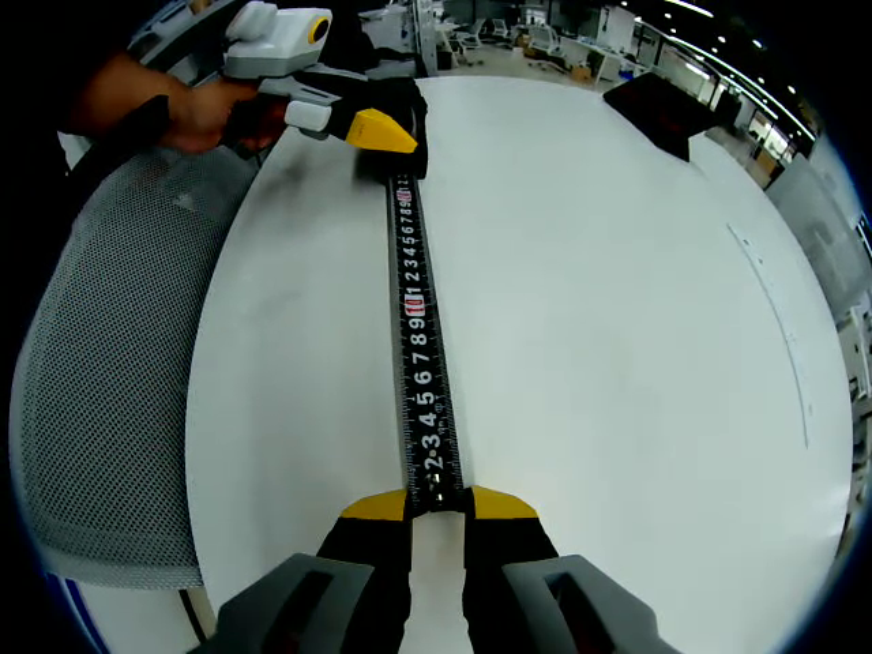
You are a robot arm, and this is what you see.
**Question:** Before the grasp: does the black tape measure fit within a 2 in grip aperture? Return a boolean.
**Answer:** True

